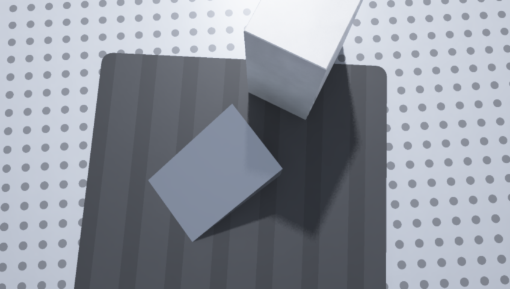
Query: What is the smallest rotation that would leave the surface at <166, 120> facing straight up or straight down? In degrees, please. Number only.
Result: 0
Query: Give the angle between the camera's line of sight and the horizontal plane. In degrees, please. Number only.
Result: 79
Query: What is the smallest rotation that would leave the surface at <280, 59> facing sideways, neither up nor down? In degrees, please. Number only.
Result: 0
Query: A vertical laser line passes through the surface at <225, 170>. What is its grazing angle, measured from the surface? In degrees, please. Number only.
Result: 66
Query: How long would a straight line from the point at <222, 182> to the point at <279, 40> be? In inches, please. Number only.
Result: 7
